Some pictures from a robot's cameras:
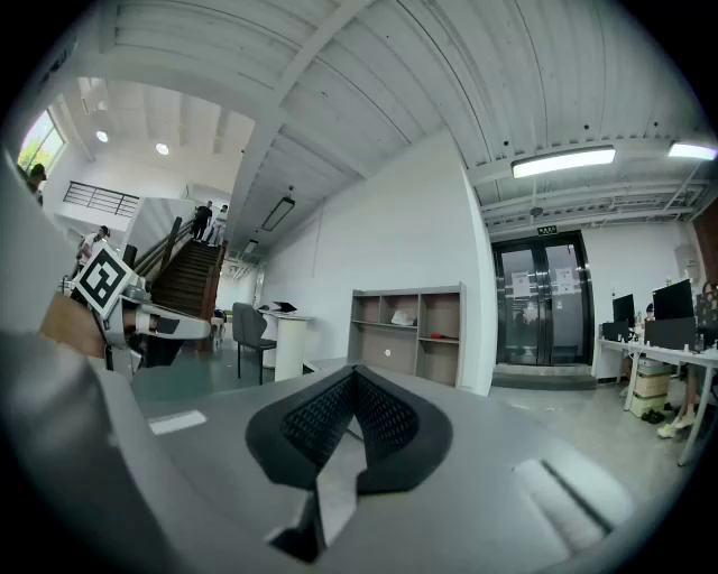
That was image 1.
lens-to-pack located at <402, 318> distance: 1.11 meters
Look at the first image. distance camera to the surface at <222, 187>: 2.70 meters
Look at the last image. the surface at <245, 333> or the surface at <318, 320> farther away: the surface at <318, 320>
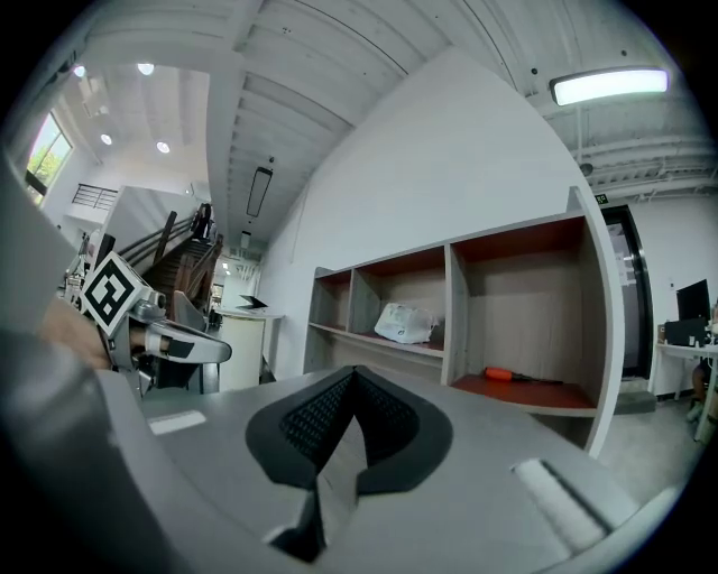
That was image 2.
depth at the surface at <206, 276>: 3.20 meters
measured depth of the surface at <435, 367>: 0.39 meters
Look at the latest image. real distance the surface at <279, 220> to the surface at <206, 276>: 2.26 meters
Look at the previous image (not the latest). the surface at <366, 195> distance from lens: 1.79 meters
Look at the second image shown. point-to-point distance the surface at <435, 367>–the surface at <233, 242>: 5.67 meters
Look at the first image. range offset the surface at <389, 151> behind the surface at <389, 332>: 0.34 meters
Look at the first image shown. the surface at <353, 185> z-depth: 2.02 meters
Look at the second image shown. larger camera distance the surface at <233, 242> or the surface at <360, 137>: the surface at <233, 242>
